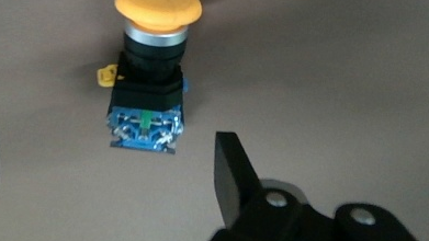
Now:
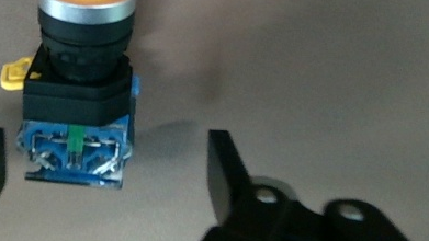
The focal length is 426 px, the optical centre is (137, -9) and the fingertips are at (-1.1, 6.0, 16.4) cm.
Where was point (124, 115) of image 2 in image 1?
[178, 104]
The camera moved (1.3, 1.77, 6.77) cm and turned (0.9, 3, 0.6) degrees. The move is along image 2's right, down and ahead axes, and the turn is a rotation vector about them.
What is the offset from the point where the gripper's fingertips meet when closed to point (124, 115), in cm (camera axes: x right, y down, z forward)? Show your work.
Match in image 1: (178, 104)
Lens distortion: small
With the camera's turn undone = (178, 104) rotated by (-0.9, -3, -0.6) degrees = (157, 110)
Disparity in x = 157 − 124 = 33 px
Pixels from centre = 157 − 137 = 20 px
Depth = (focal length × move right − pixels from centre × move ahead) ÷ disparity = (426 × 1.3 − 20 × 6.77) ÷ 33 = (553.8 − 135.4) ÷ 33 = 418.4 ÷ 33 = 12.7 cm
Right of the camera = (x − centre x) × depth ÷ focal length = (124 − 137) × 12.7 ÷ 426 = -0.4 cm
Down from the camera = (y − centre y) × depth ÷ focal length = (115 − (-9)) × 12.7 ÷ 426 = 3.7 cm
From the fingertips = (right, down, depth) − fingertips = (-0.4, 3.7, 12.7) − (-1.1, 6.0, 16.4) = (0.7, -2.3, -3.7) cm
Would closing now pinch that exact spot? no
